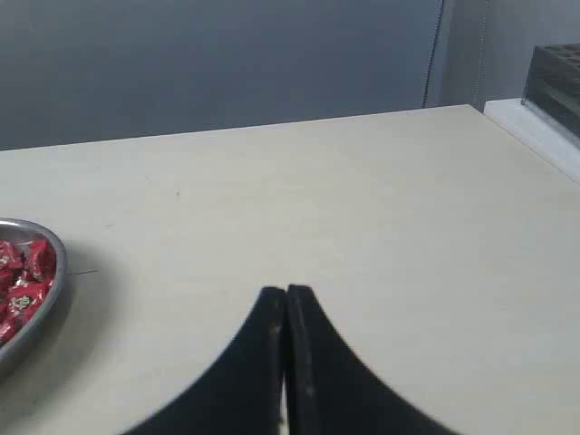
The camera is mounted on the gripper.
For the surface at (476, 293) versus the surface at (333, 34), closer to the camera is the surface at (476, 293).
For the surface at (524, 303) versus the surface at (175, 220), closer to the camera is the surface at (524, 303).
For the surface at (332, 169) versus the surface at (275, 294), closer to the camera is the surface at (275, 294).
The depth of the surface at (390, 269) is 403 mm.
A straight line from the surface at (332, 169) to the surface at (333, 34) would be 399 mm long.
The 3D distance between the surface at (476, 293) and the surface at (390, 269) comes to 72 mm.
